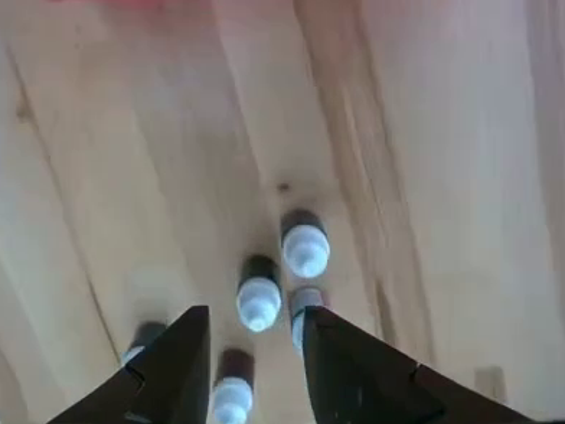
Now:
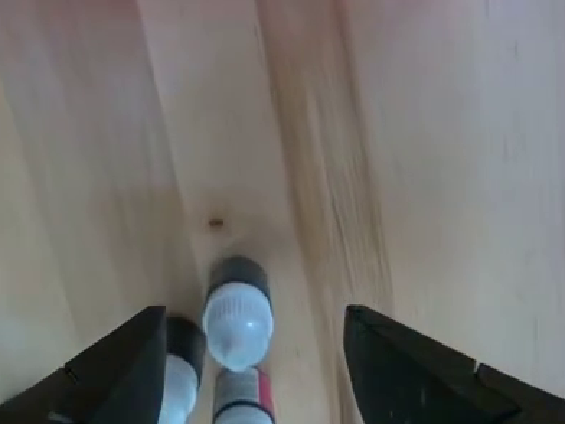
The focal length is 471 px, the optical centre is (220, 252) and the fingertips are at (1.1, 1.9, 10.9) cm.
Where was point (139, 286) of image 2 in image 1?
[231, 235]
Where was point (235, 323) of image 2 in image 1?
[304, 250]
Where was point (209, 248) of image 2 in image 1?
[280, 204]
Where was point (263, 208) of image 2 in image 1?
[316, 175]
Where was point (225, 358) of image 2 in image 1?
[302, 270]
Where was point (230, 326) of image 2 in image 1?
[303, 250]
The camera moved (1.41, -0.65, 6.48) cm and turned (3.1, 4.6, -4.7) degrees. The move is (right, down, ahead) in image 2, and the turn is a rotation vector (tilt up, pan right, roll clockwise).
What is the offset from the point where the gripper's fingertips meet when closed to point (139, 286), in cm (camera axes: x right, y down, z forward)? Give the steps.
Match in image 1: (231, 235)
Lens distortion: small
Without the rotation = (231, 235) rotated by (-3.1, -4.6, 4.7) degrees = (194, 260)
Shift in x = 194 - 139 = 55 px
Pixels from centre = 194 - 220 = -26 px
Depth = (focal length × move right - pixels from centre × move ahead) / shift = (471 × 1.41 - (-26) × 6.48) / 55 = (664.11 - (-168.48)) / 55 = 832.59 / 55 = 15.1 cm
Right of the camera = (x - centre x) × depth / focal length = (139 - 220) × 15.1 / 471 = -2.6 cm
Down from the camera = (y - centre y) × depth / focal length = (286 - 252) × 15.1 / 471 = 1.1 cm
From the fingertips = (right, down, depth) - fingertips = (-2.6, 1.1, 15.1) - (1.1, 1.9, 10.9) = (-3.7, -0.8, 4.2) cm
If I closed now, would that point be between the fingertips? no
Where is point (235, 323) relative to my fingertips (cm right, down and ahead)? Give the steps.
Match in image 1: (304, 250)
Lens distortion: small
Without the rotation = (304, 250) rotated by (-3.1, -4.6, 4.7) degrees = (264, 281)
Shift in y = 281 - 323 = -42 px
Pixels from centre = 281 - 252 = 29 px
Depth = (focal length × move down - pixels from centre × move ahead) / shift = (471 × (-0.65) - 29 × 6.48) / (-42) = (-306.15 - 187.92) / (-42) = -494.07 / (-42) = 11.8 cm
Right of the camera = (x - centre x) × depth / focal length = (235 - 220) × 11.8 / 471 = 0.4 cm
Down from the camera = (y - centre y) × depth / focal length = (323 - 252) × 11.8 / 471 = 1.8 cm
From the fingertips = (right, down, depth) - fingertips = (0.4, 1.8, 11.8) - (1.1, 1.9, 10.9) = (-0.7, -0.1, 0.9) cm
If I closed now, would that point be between the fingertips? maybe
